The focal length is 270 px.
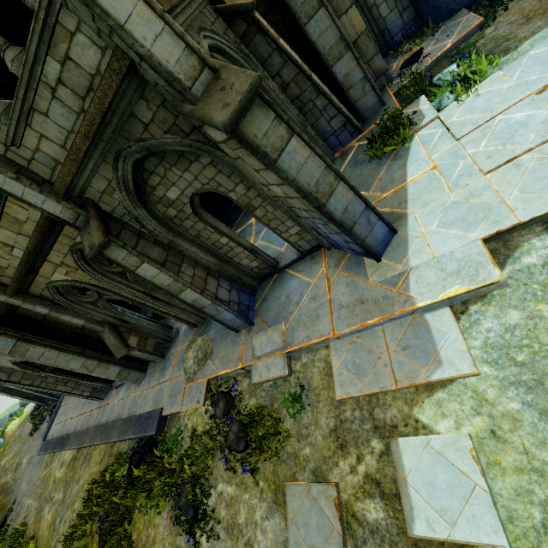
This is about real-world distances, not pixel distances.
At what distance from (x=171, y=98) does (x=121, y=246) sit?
296cm

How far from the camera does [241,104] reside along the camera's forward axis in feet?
11.3

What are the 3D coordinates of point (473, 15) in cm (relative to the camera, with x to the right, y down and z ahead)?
(484, -628, 666)

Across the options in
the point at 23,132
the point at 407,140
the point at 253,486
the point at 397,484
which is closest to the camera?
the point at 397,484

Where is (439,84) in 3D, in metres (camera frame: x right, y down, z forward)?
(3.87, -4.43, 6.39)

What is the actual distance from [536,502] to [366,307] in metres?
2.96

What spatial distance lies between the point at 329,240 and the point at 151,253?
3811mm

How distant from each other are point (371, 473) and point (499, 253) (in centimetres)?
374

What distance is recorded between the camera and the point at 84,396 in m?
12.4

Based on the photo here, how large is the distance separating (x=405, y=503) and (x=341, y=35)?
9.10 metres

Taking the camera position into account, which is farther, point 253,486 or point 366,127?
point 366,127

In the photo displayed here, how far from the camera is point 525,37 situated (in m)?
5.50

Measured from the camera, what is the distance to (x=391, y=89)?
774cm

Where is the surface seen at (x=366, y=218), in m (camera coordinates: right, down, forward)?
(1.65, -0.99, 4.91)

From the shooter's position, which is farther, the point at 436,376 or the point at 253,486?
the point at 253,486

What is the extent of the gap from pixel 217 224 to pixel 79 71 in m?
3.32

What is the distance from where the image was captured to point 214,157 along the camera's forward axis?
15.2ft

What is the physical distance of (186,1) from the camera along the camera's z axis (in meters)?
4.38

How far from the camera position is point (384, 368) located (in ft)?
14.5

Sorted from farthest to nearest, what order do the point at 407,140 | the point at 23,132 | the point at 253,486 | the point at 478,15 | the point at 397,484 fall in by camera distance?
the point at 478,15, the point at 407,140, the point at 253,486, the point at 23,132, the point at 397,484

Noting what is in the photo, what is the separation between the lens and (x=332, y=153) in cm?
804

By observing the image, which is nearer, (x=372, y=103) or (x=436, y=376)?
(x=436, y=376)

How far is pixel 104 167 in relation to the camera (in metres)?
4.74
